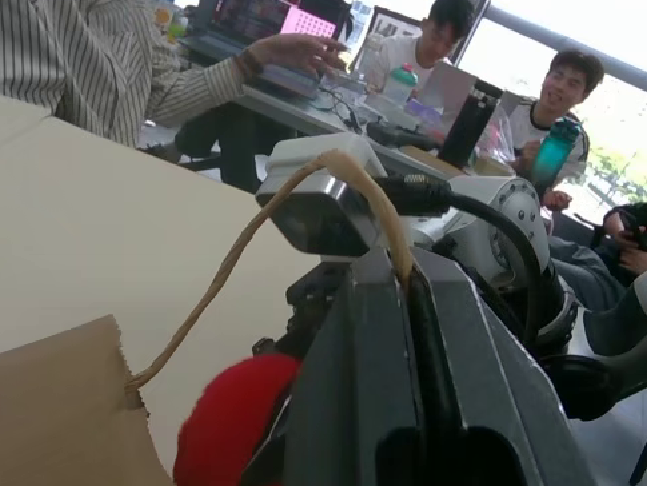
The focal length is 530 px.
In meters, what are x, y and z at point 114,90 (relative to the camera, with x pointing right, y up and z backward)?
(-0.346, 0.252, -0.860)

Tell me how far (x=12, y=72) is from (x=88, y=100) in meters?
0.12

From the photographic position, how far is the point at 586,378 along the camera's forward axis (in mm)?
312

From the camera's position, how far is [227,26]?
3.454 ft

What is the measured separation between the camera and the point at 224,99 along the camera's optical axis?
1.00 m

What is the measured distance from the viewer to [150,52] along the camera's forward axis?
0.95 m

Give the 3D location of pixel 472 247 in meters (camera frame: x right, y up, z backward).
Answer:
(0.078, -0.003, -0.273)

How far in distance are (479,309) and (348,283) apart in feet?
0.06

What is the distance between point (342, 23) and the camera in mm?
1083

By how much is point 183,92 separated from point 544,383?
1012 millimetres

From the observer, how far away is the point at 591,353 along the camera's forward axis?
33.7cm

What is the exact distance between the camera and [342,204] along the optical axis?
17.4cm

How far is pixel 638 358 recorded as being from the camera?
1.059 ft

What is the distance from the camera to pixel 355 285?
7.5cm

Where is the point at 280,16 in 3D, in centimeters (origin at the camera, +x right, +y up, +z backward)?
(-8.9, 46.5, -106.1)

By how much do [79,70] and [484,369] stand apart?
908 millimetres
